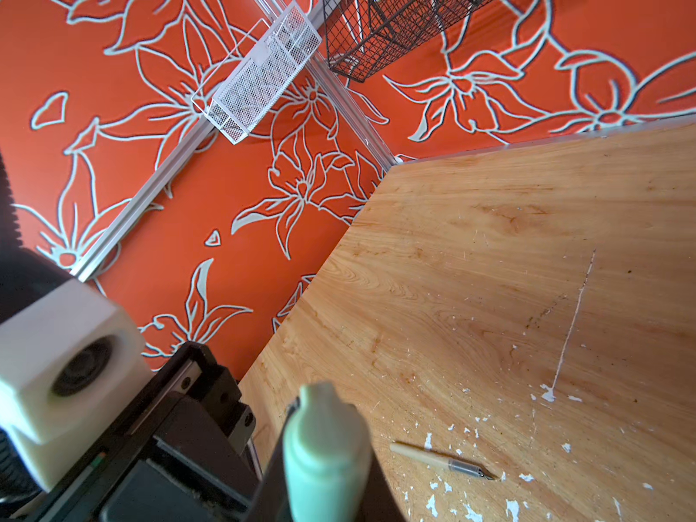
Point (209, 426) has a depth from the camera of 13 cm.
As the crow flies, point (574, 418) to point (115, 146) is 82 cm.
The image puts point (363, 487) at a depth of 6 cm.
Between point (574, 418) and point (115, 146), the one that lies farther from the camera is point (115, 146).
